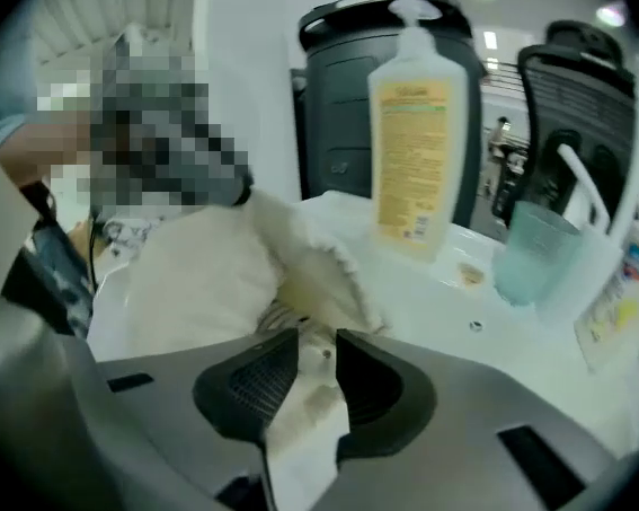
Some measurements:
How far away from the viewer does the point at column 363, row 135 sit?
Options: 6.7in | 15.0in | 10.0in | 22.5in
15.0in
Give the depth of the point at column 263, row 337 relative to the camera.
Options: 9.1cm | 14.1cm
9.1cm
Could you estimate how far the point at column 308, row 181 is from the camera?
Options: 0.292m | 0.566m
0.566m
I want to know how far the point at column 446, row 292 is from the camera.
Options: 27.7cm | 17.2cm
17.2cm
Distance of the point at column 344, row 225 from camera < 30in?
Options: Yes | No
Yes
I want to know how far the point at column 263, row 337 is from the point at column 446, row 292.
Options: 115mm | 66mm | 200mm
200mm
